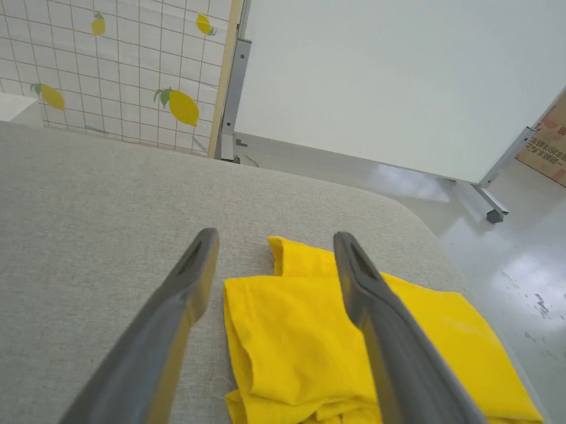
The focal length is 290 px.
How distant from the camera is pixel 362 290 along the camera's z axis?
8.2 centimetres

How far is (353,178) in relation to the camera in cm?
117.4

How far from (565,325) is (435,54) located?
946mm

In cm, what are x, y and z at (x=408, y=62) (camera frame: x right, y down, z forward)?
(39.3, -47.1, 92.8)

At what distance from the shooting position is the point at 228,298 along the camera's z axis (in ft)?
0.628

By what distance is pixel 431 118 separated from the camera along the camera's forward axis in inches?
42.39

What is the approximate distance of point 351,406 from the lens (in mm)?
150

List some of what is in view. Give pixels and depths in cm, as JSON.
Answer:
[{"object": "garment", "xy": [293, 342], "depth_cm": 17.1}, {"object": "wheeled stand", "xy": [406, 76], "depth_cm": 95.9}]

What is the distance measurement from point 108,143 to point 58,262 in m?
0.175

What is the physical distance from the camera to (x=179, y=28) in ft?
2.106

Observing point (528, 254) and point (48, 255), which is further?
point (528, 254)

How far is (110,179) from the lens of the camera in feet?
0.871

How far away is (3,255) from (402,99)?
110.3cm

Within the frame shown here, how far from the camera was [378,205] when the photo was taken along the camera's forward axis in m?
0.406

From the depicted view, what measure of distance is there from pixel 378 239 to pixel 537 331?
897 mm

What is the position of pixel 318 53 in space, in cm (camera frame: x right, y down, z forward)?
(10.5, -47.4, 87.4)

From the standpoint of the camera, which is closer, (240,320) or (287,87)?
(240,320)
